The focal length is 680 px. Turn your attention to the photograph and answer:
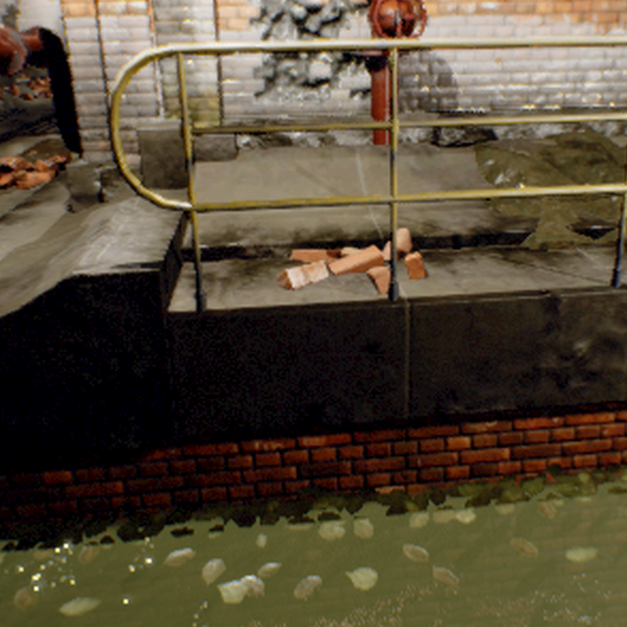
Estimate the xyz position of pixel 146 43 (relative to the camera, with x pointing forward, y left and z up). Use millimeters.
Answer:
(4979, 1241, 2035)

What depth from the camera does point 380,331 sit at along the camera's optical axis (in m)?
3.61

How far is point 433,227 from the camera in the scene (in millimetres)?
4425

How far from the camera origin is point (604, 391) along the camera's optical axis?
12.7 feet

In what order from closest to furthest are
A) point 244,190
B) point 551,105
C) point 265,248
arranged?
point 265,248 → point 244,190 → point 551,105

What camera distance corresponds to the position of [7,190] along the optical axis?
719 centimetres

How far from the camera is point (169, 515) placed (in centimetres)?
401

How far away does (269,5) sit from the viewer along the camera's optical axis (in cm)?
501

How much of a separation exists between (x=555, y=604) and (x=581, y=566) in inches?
12.8

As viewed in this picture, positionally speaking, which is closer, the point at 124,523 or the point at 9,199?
the point at 124,523

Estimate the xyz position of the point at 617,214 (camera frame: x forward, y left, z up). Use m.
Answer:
(4.45, -2.05, 0.68)

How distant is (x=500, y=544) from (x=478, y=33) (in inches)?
148

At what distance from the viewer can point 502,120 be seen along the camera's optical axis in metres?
3.28

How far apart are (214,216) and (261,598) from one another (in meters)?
2.43

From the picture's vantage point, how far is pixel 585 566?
4458 millimetres

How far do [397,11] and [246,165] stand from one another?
1587mm

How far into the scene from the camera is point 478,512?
4.22 metres

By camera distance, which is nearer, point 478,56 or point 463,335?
point 463,335

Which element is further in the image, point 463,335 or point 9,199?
point 9,199

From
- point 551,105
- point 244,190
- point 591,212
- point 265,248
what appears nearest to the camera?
point 265,248

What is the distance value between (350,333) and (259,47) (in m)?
1.50

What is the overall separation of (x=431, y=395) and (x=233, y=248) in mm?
1507

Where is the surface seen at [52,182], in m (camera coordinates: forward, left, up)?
(6.97, 2.64, 1.37)
